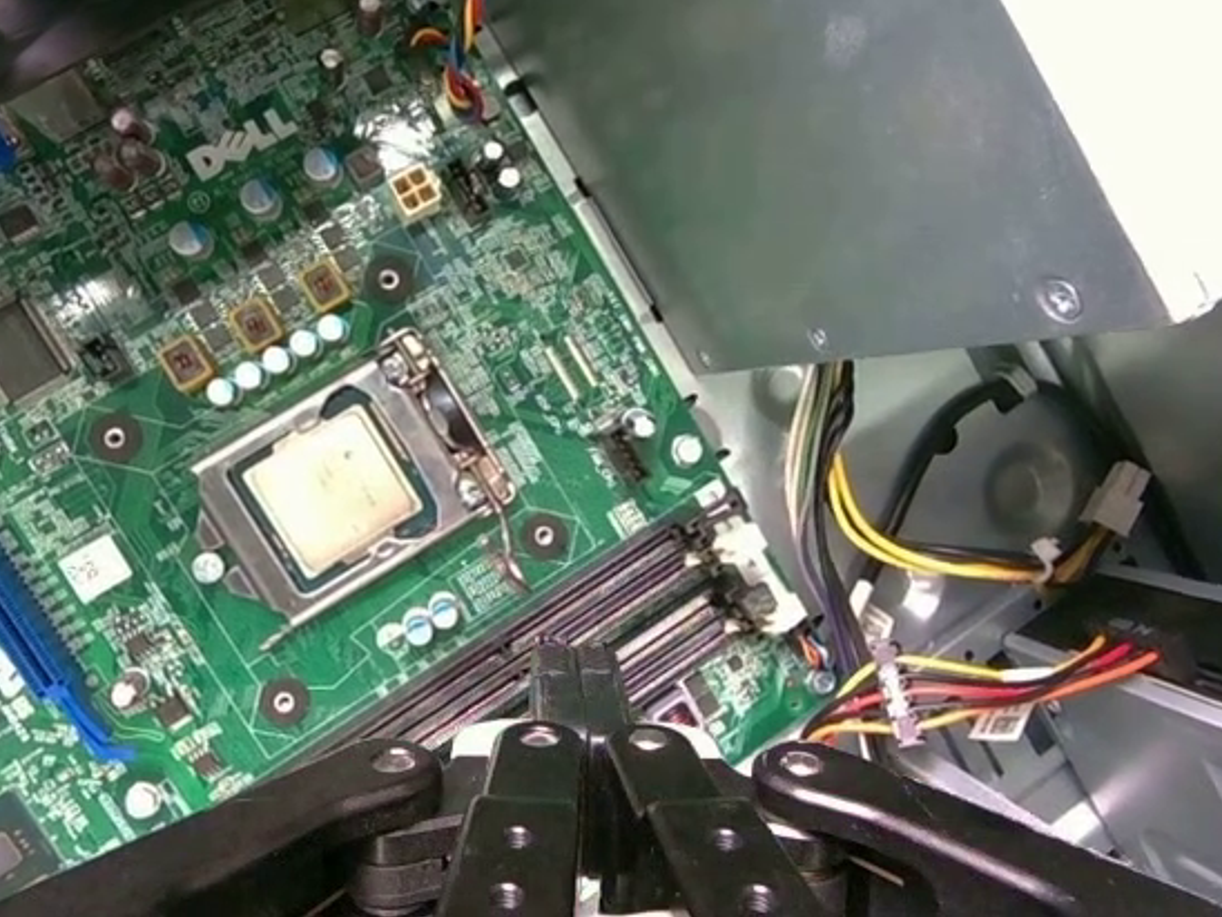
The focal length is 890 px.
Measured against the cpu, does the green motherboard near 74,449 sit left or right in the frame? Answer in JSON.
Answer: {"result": "left"}
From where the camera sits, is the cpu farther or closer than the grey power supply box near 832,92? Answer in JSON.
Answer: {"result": "farther"}
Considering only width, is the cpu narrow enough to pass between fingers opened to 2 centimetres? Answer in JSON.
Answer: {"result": false}
